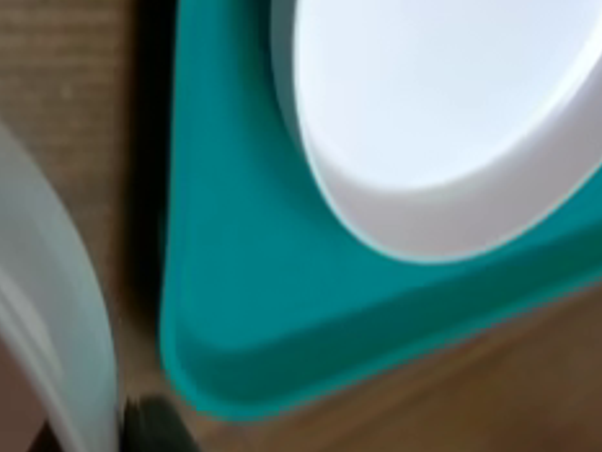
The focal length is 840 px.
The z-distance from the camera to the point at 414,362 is 34.6 centimetres.
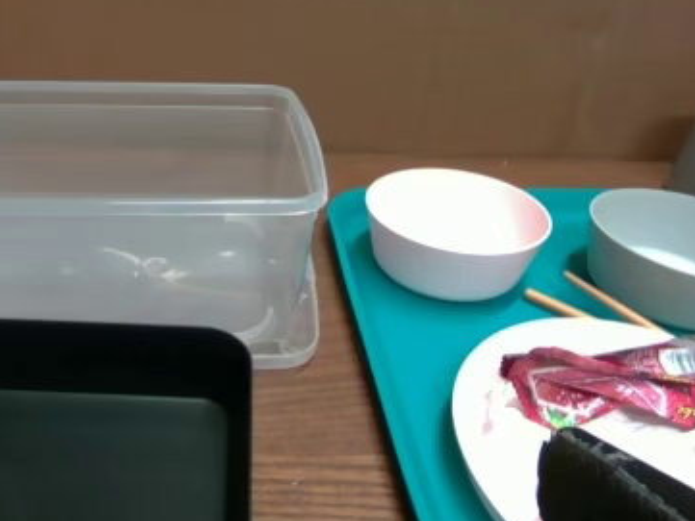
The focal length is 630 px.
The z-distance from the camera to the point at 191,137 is 44.5 centimetres.
